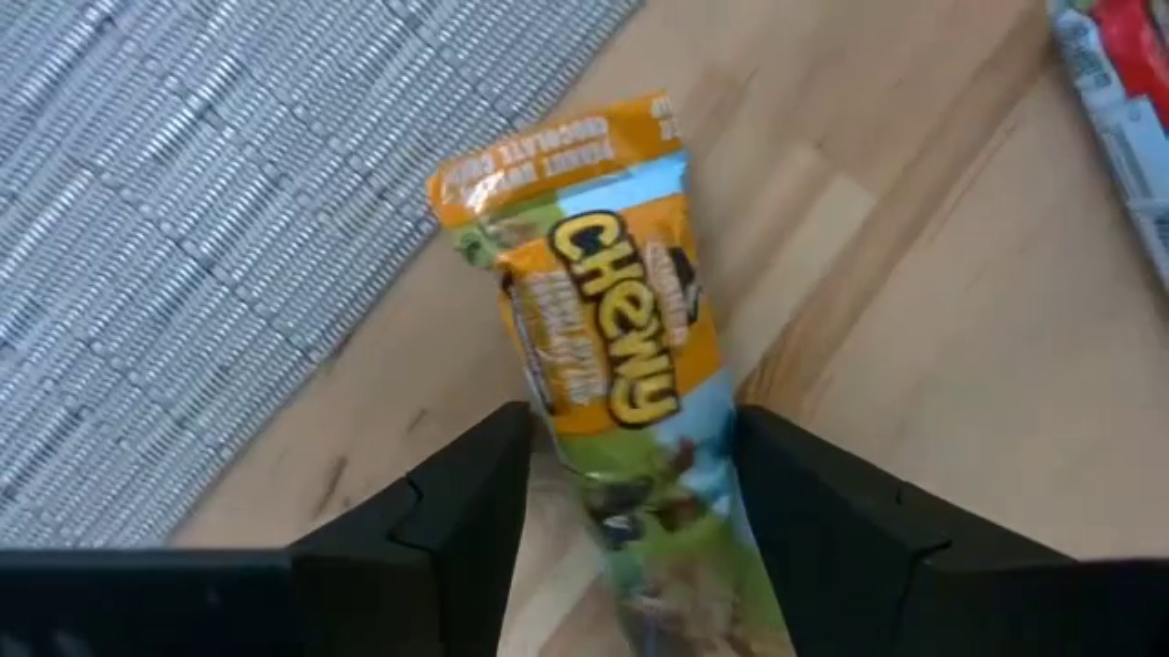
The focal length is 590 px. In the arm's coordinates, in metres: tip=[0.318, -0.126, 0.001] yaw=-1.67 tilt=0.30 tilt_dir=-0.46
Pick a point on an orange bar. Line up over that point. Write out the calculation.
Orange bar: at (612, 356)
Going straight down, the gripper lands at: (643, 437)
Error right in the image ≈ -0.009 m
Error up in the image ≈ 0.016 m
Image right, in the arm's axes = (cos(yaw), sin(yaw)) = (cos(-1.67), sin(-1.67)) = (-0.099, -0.995)
Image up, in the arm's axes = (-sin(yaw), cos(yaw)) = (0.995, -0.099)
Move = error right * image right + error up * image up = -0.009 * (-0.099, -0.995) + 0.016 * (0.995, -0.099) = (0.017, 0.007) m
Target = tip + move = (0.318, -0.126) + (0.017, 0.007) = (0.335, -0.119) m
Distance to move = sqrt(0.017^2 + 0.007^2) = 0.018 m
Lined up to begin with (within 0.02 m)? 0.018 < 0.02, so yes
